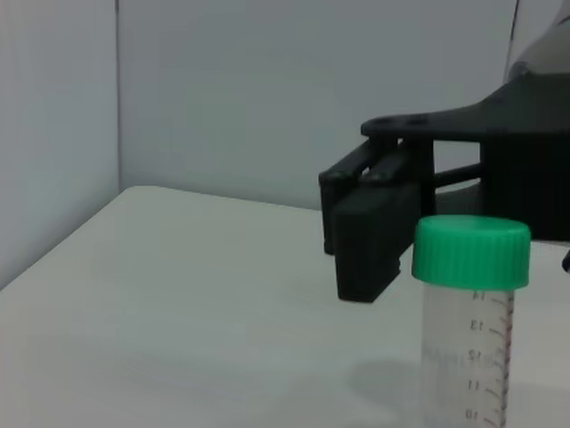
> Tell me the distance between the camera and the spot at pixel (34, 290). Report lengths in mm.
655mm or so.
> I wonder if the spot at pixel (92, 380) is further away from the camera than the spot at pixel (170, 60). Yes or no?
No.
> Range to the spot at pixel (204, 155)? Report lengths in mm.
884mm from the camera.
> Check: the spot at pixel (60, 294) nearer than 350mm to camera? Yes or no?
No.
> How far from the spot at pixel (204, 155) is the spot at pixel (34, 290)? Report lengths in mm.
It comes to 284mm.
